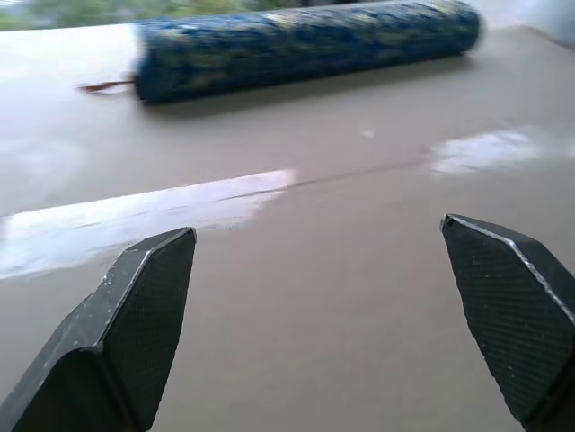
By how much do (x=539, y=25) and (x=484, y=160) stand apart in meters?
0.360

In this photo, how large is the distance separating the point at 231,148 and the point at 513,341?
22.1 cm

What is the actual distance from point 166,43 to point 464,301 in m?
0.286

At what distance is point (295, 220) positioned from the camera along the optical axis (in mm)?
210

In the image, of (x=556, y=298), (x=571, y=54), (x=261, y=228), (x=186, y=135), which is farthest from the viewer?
(x=571, y=54)

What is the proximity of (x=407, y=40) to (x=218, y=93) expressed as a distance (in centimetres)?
18.3

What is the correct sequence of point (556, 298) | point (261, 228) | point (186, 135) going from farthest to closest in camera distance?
1. point (186, 135)
2. point (261, 228)
3. point (556, 298)

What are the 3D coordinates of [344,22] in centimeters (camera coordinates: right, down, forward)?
(5.1, -17.3, 31.1)

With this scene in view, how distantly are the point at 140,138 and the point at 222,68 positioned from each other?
8.7cm

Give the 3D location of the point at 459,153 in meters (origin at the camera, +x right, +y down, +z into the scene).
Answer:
(0.127, -0.047, 0.259)

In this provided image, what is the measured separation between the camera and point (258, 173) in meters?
0.240

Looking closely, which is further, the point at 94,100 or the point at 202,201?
the point at 94,100

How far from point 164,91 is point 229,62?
6.0 cm

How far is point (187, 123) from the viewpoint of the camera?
28.3 centimetres

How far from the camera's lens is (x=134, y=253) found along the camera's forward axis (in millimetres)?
75

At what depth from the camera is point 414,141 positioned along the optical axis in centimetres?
26.9

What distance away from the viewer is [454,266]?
0.095 metres

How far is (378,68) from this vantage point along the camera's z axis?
1.161 ft

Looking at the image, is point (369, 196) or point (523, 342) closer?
point (523, 342)

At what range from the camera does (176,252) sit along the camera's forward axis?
0.086 m

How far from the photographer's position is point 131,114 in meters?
0.293

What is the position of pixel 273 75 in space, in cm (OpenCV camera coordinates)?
(-1.2, -12.4, 30.7)

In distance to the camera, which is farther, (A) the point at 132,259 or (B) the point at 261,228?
(B) the point at 261,228
